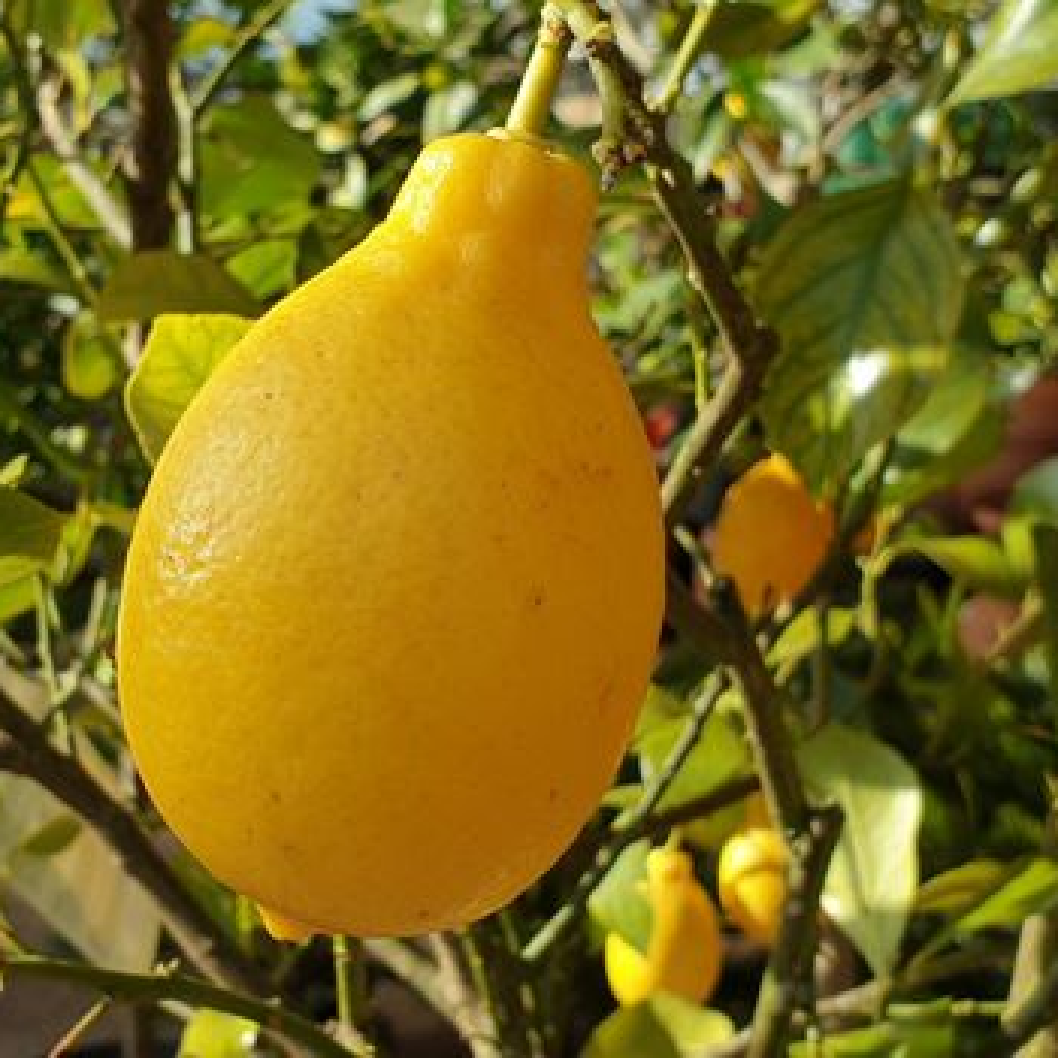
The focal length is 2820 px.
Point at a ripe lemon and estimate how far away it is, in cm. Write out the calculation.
Position in the image: (403, 566)
Edge pixels: (306, 929), (506, 143)
Size in the image = sqrt((506 - 306)**2 + (929 - 143)**2) = 811 px
Actual size ~ 10.4 cm
Distance = focal length * actual size / size in the image = 2820 * 10.4 / 811 = 36.2 cm
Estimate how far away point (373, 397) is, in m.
0.362
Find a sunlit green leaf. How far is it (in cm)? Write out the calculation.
Position in the image: (856, 321)
Edge pixels: (811, 482), (899, 179)
Size in the image = sqrt((899 - 811)**2 + (482 - 179)**2) = 316 px
Actual size ~ 5.1 cm
Distance = focal length * actual size / size in the image = 2820 * 5.1 / 316 = 45.5 cm
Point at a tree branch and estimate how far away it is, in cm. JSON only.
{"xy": [119, 838], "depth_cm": 58.6}
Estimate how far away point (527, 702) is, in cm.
35.5
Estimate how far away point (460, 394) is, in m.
0.361
